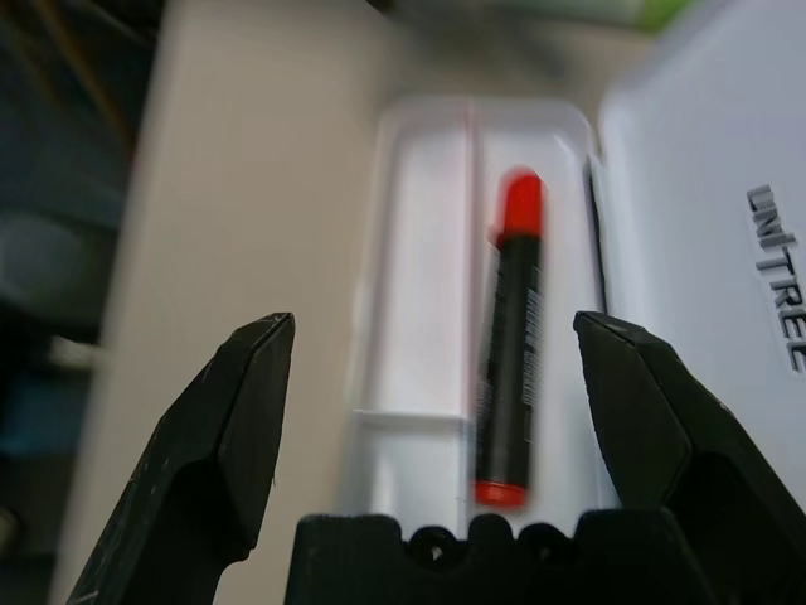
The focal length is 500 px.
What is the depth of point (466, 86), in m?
0.23
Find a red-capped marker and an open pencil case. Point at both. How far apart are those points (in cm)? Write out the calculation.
Red-capped marker: pixel (511, 342), depth ~ 16.2 cm
Open pencil case: pixel (421, 289), depth ~ 18.5 cm
Difference across the image ~ 3.4 cm
Depth difference = 18.5 - 16.2 = 2.3 cm
Distance = sqrt(difference across the image**2 + depth difference**2) = sqrt(3.4**2 + 2.3**2) = 4.1 cm
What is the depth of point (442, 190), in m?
0.20
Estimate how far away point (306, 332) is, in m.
0.18
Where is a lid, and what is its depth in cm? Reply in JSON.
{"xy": [707, 252], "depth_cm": 14.7}
